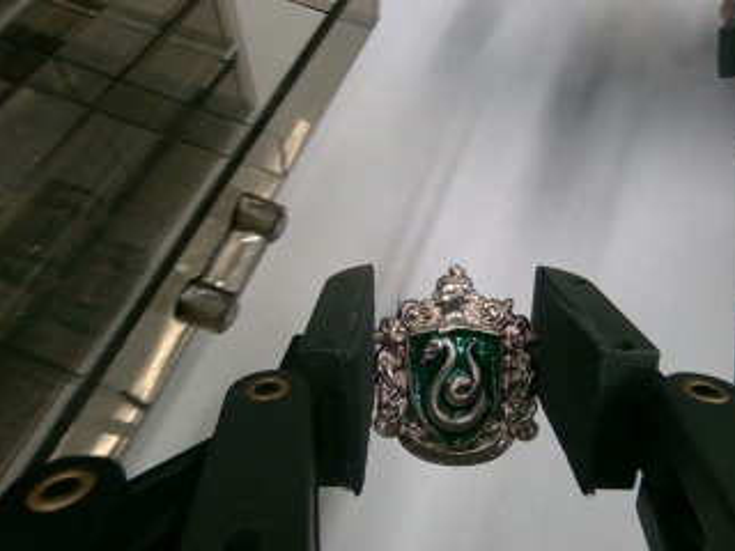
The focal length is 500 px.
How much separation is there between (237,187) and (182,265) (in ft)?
0.077

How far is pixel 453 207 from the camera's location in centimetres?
23.3

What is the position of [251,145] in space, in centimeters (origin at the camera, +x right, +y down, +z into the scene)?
(-2.7, -3.0, 11.9)

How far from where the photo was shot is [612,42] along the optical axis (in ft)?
0.949

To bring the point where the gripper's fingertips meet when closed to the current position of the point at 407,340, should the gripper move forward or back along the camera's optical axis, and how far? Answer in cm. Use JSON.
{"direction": "back", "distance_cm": 2.7}

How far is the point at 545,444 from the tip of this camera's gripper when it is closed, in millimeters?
105

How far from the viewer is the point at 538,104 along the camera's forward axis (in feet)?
0.868

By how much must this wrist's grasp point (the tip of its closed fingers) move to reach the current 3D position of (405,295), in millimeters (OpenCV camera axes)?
(-3, 1, 100)

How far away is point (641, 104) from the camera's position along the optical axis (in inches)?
10.52

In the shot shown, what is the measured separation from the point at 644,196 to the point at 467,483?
0.545 ft

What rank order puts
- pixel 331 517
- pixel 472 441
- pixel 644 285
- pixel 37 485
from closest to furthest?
pixel 37 485, pixel 472 441, pixel 331 517, pixel 644 285

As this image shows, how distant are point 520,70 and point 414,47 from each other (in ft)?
0.201

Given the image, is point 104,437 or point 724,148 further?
point 724,148

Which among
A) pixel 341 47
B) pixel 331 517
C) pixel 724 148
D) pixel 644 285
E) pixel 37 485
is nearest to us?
pixel 37 485

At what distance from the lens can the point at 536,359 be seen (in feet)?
0.286

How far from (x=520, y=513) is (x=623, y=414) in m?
0.129

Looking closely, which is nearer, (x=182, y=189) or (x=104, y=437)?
(x=104, y=437)

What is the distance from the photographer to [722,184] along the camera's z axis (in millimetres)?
244

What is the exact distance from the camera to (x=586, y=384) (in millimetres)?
69

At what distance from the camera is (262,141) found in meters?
0.123

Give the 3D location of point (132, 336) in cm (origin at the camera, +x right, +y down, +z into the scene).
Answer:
(-4.4, 1.2, 9.9)

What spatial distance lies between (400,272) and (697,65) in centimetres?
23.3

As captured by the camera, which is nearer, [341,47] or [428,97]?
[341,47]

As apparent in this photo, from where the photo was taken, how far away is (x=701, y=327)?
0.208 m

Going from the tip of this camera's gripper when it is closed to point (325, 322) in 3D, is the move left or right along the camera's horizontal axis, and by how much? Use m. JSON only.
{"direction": "left", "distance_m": 0.026}

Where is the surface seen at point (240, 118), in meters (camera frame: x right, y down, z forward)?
(-0.059, -0.074, 0.240)

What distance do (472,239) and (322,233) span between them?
6.7 centimetres
